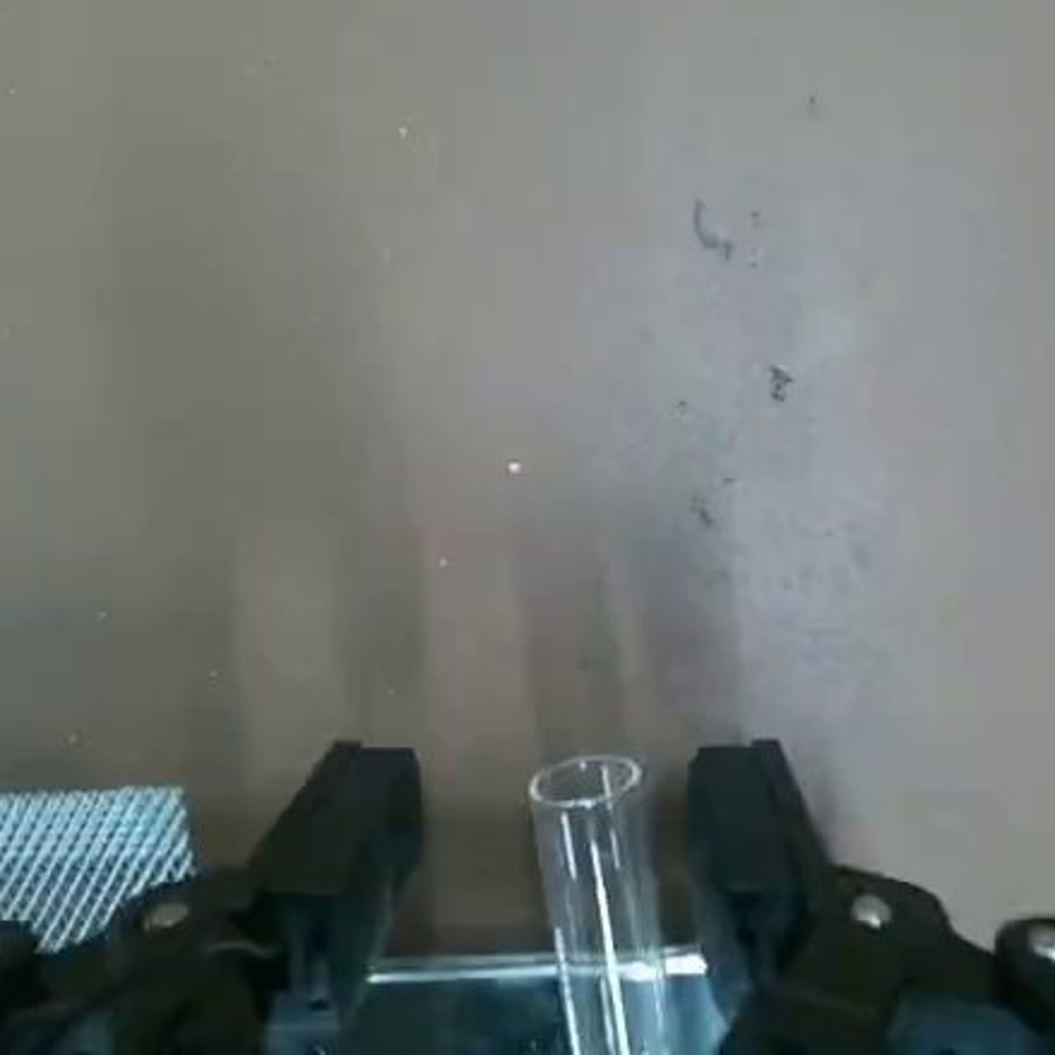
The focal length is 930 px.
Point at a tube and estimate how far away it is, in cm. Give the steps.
Location: (587, 801)
Edge pixels: (549, 913), (654, 902)
Apparent span = sqrt((654 - 549)^2 + (913 - 902)^2) = 106 px
Actual span ≈ 2.1 cm
Distance = focal length * actual span / apparent span = 930 * 2.1 / 106 = 18.4 cm
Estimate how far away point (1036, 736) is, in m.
0.186
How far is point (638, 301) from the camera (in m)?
0.194
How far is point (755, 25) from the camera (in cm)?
19.9
